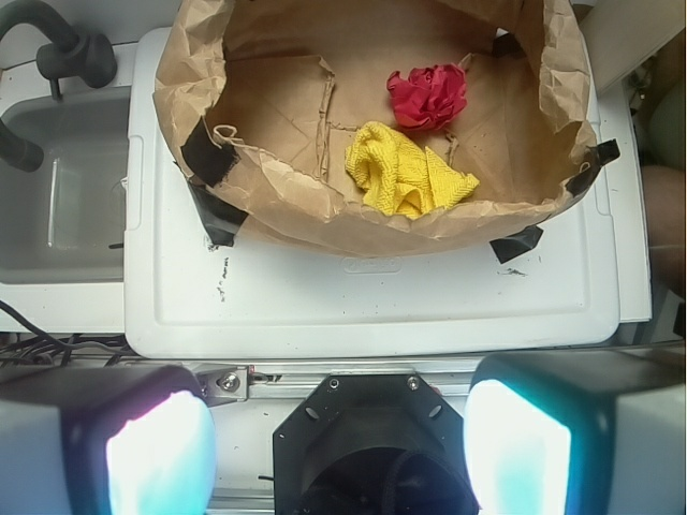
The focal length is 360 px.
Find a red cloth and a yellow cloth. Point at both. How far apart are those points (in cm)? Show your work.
Red cloth: at (429, 98), depth ≈ 26.3 cm
Yellow cloth: at (404, 172), depth ≈ 27.3 cm
Offset in the image plane ≈ 5.7 cm
Depth offset = 27.3 - 26.3 = 1.0 cm
Distance = √(offset in the image plane² + depth offset²) = √(5.7² + 1.0²) = 5.8 cm
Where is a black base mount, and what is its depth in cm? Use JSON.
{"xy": [371, 441], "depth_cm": 20.4}
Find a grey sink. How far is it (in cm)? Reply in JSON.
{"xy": [60, 182], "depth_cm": 32.6}
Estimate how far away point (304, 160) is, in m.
0.296
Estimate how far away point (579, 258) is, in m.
0.292
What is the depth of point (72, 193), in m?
0.324
